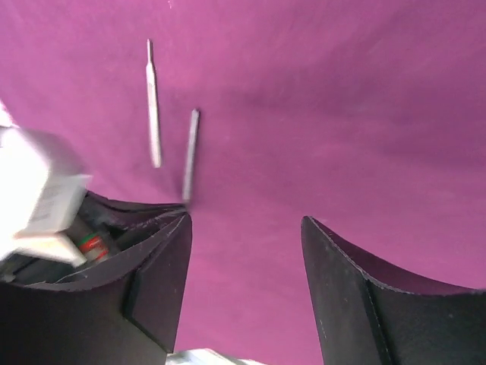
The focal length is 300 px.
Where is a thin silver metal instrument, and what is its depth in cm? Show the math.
Pixel: (156, 150)
Opposite edges: (148, 39), (157, 167)
Size in the image = √((157 − 148)² + (167 − 39)²) = 128 px
Actual size ≈ 12.0 cm
Depth = focal length × actual size ÷ size in the image = 300 × 12.0 ÷ 128 = 28.1 cm
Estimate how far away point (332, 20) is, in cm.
15.2
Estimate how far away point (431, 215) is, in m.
0.173
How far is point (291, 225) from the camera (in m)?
0.239
